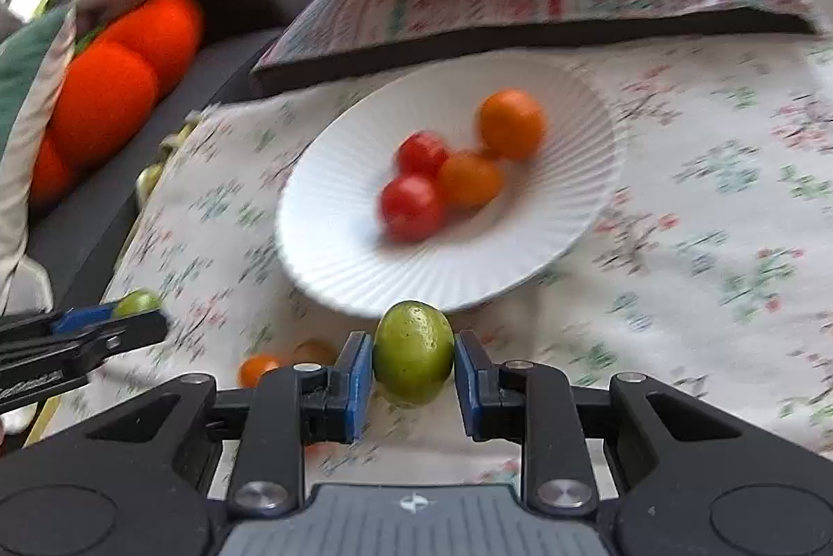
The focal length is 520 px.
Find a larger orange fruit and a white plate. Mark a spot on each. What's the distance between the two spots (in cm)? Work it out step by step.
Larger orange fruit: at (510, 117), depth ≈ 28.6 cm
White plate: at (337, 252), depth ≈ 30.1 cm
Difference across the image ≈ 12.6 cm
Depth difference = 30.1 - 28.6 = 1.5 cm
Straight-line distance = √(difference across the image² + depth difference²) = √(12.6² + 1.5²) = 12.7 cm
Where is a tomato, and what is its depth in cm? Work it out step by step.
Pixel: (414, 211)
Edge pixels: (397, 177), (426, 238)
Size in the image = √((426 - 397)² + (238 - 177)²) = 68 px
Physical size ≈ 3.9 cm
Depth = focal length · physical size / size in the image = 520 · 3.9 / 68 = 29.8 cm
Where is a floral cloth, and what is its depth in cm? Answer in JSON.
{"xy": [774, 258], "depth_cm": 21.4}
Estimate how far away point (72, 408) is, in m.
0.34
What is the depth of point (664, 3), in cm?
33.4
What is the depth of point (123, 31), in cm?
53.5
